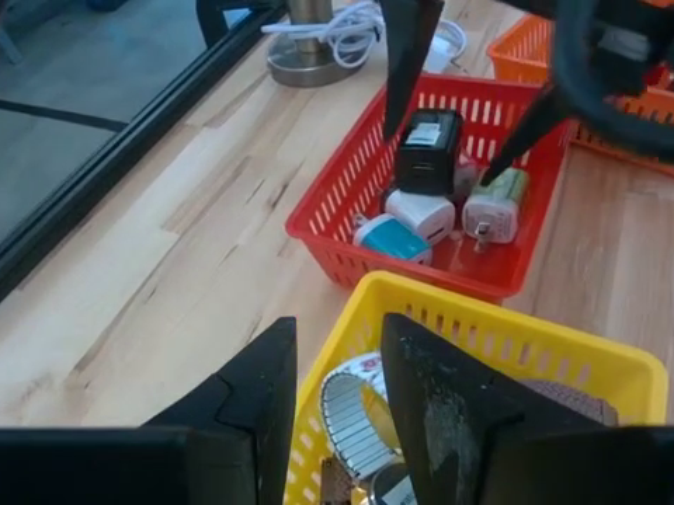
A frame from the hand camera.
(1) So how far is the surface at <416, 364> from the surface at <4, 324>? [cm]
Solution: 31 centimeters
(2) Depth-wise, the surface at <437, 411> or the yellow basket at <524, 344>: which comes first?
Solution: the surface at <437, 411>
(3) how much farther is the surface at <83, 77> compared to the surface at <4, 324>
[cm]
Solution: 208 centimeters
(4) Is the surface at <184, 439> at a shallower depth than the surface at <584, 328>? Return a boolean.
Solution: true
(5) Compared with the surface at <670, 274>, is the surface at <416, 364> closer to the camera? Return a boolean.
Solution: true
